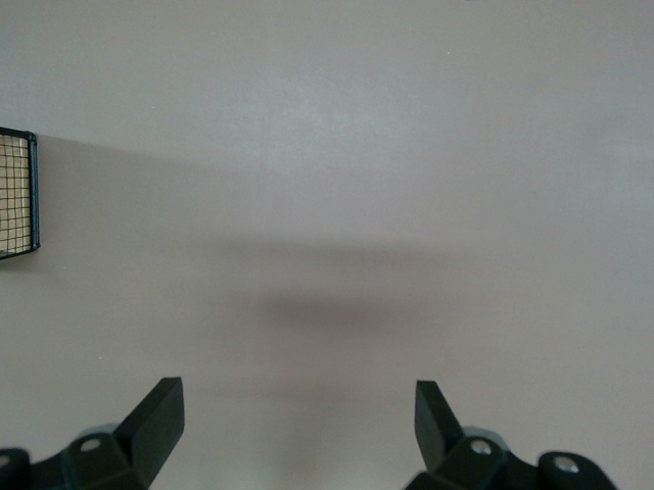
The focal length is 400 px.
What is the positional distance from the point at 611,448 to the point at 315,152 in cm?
64.5

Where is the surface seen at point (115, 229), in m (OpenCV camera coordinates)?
(-0.292, -0.024, 0.538)

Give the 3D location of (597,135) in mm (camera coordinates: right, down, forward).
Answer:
(363, -151, 531)

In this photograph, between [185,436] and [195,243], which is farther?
[185,436]

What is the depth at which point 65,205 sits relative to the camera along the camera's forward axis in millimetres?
531

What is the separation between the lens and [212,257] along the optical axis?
54.8 centimetres

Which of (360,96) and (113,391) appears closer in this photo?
(360,96)

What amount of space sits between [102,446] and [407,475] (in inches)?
24.45

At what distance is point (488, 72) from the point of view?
514 millimetres

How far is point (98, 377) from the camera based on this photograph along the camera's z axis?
574mm

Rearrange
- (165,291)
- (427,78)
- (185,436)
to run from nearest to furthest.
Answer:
(427,78)
(165,291)
(185,436)

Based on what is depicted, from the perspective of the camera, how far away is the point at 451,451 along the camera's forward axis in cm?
10.7

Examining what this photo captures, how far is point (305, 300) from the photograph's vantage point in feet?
1.840

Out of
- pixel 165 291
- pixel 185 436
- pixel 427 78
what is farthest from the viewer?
pixel 185 436

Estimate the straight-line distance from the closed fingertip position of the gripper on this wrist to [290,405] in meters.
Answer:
0.463

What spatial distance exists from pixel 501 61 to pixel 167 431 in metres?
0.560

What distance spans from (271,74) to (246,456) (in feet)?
1.823

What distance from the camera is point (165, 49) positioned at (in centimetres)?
50.0

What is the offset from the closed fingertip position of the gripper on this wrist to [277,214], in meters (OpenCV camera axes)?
(-0.060, -0.103, 0.376)

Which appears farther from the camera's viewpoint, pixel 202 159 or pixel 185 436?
pixel 185 436

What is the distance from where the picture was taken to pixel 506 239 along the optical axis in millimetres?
553

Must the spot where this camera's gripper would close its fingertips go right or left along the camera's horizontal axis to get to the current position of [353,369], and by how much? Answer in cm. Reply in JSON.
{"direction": "right", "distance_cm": 4.5}

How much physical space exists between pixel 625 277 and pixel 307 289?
0.461 metres

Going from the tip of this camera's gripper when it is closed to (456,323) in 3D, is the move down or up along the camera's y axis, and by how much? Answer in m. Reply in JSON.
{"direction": "down", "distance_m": 0.051}

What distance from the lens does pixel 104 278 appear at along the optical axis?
549 millimetres

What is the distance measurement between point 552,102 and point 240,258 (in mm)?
470

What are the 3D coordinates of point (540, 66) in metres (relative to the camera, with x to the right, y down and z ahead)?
(0.276, -0.236, 0.514)
